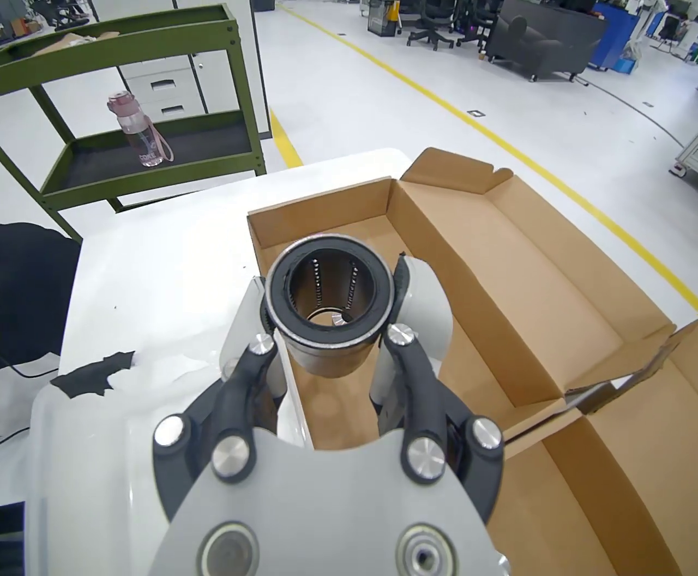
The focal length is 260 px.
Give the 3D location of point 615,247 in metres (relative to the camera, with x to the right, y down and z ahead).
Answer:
(1.279, -0.131, 1.138)

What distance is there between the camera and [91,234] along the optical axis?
404 millimetres

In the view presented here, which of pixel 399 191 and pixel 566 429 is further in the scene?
pixel 399 191

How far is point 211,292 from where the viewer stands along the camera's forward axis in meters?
0.341

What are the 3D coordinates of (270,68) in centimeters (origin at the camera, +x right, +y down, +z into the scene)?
(-70.3, -198.6, 241.0)

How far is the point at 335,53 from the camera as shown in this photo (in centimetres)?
267.7

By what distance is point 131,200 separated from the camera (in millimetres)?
1115

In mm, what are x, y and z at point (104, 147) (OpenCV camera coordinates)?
(-848, -454, 864)

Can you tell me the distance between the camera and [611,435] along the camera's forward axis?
187 millimetres

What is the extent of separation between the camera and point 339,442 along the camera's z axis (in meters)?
0.242

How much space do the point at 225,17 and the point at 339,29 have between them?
3716 mm

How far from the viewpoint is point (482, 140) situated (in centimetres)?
166.6

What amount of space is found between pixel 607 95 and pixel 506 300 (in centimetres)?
365.5

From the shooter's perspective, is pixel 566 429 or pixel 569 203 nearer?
pixel 566 429

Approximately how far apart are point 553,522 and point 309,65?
3252 mm

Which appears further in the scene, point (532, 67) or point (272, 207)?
point (532, 67)

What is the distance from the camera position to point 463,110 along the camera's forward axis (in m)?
1.920

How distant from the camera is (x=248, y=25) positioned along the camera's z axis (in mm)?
1256

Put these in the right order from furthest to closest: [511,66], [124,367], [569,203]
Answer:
[511,66] > [569,203] > [124,367]

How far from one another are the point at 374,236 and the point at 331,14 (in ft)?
18.060

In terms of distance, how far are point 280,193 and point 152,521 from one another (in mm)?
439

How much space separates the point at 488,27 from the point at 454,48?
51.4 cm

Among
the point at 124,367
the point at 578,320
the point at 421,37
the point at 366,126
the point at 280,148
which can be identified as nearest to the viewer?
the point at 124,367
